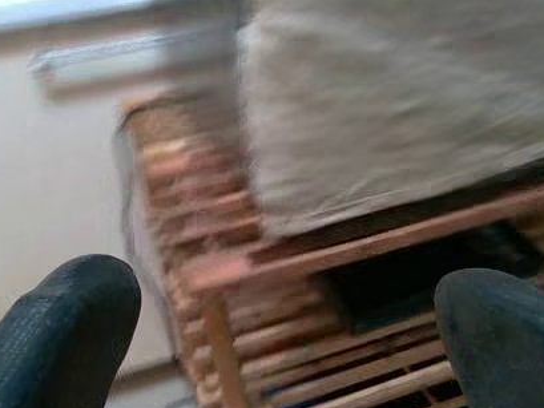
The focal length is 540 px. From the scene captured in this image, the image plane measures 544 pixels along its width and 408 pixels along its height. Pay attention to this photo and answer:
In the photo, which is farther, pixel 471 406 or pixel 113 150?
pixel 113 150

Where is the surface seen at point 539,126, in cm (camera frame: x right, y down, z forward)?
(21.5, -6.2, 45.0)

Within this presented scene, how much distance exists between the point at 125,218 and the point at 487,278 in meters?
0.841

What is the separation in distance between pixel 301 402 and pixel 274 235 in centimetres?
23.9

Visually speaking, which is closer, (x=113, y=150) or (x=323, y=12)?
(x=323, y=12)

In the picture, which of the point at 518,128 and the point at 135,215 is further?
the point at 135,215

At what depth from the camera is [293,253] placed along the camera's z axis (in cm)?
44.0

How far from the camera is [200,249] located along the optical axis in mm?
479

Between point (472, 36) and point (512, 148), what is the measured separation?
0.348 ft

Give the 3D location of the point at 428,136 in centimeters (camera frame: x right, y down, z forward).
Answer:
(11.7, -5.0, 41.5)

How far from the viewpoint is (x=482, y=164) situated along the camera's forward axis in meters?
0.443

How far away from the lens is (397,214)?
17.82 inches

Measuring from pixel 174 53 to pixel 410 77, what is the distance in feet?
1.496

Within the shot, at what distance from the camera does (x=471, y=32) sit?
390 mm

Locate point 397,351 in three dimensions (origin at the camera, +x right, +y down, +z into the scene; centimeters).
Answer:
(14.8, 17.6, 64.2)

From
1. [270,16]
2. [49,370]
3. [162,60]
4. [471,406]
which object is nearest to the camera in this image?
[49,370]

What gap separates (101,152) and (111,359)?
30.96 inches

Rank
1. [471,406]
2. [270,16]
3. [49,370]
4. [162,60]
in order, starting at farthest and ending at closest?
1. [162,60]
2. [270,16]
3. [471,406]
4. [49,370]

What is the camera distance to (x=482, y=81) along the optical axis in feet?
1.346

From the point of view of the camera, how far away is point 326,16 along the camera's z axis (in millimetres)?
353

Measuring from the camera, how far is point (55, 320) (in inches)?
2.73

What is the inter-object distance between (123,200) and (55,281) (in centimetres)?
81.8

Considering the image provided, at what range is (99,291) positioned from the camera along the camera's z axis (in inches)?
3.27
